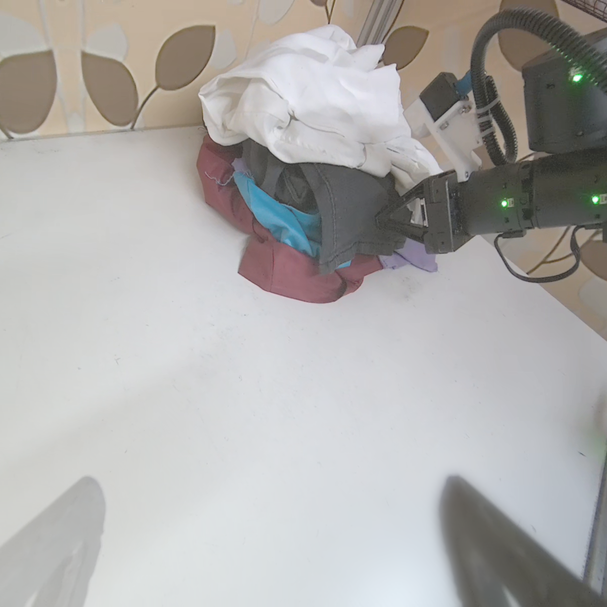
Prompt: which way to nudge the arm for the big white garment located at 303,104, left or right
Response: right

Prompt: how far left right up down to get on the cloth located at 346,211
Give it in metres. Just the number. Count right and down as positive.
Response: 0.087, -0.002

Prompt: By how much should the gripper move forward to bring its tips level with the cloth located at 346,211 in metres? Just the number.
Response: 0.323

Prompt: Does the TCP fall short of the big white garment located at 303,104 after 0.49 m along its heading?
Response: nope

